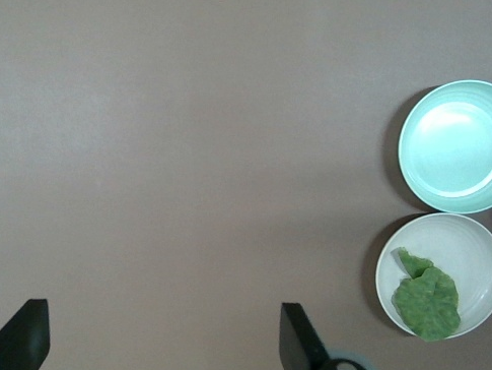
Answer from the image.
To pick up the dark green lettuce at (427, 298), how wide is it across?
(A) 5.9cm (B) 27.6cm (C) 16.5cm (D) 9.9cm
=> (D)
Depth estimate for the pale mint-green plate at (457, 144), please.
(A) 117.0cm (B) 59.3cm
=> (B)
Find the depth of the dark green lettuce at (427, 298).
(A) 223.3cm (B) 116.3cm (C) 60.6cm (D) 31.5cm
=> (C)
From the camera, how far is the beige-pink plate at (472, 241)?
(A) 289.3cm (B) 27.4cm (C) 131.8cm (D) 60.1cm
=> (D)
